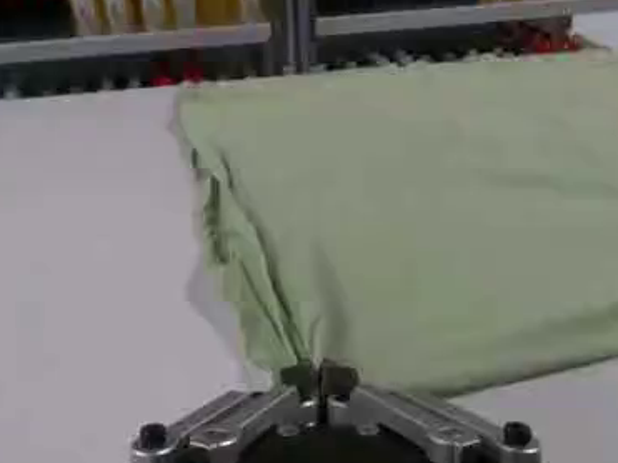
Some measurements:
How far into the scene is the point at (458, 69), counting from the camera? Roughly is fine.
63 cm
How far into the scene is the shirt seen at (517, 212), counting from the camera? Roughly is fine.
36 cm
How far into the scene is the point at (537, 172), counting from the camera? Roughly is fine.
41 cm
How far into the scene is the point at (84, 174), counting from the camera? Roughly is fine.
42 cm
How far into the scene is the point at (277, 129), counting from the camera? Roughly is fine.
49 cm
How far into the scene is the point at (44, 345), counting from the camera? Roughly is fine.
25 cm
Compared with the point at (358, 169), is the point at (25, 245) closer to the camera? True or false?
true
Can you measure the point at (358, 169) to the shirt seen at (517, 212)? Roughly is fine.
12 cm
